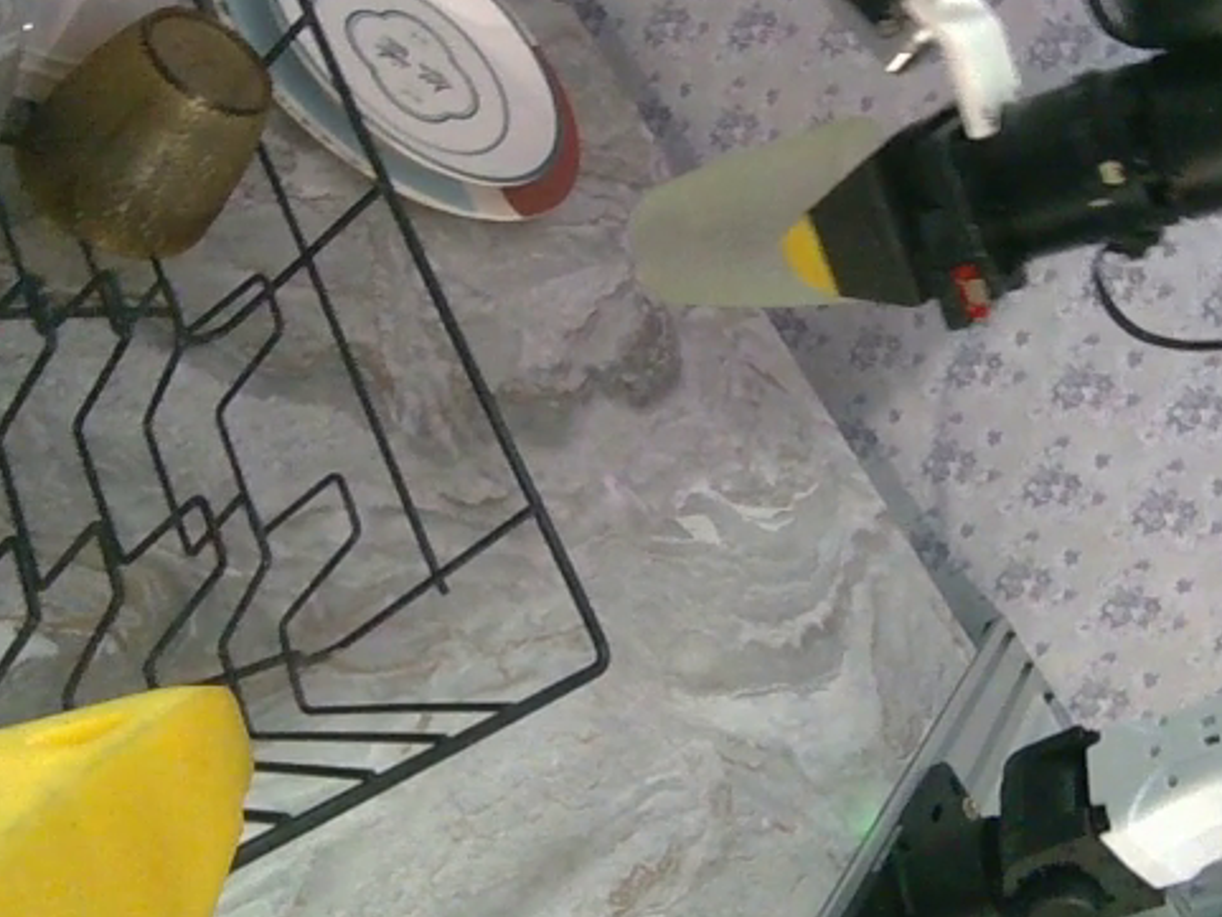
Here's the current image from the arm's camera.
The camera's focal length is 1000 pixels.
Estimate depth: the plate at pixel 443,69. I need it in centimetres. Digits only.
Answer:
61.9
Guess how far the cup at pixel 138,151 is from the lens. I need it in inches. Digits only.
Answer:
14.1
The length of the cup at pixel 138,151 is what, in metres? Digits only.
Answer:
0.095
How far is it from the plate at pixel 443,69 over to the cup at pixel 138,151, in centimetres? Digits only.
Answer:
28.5
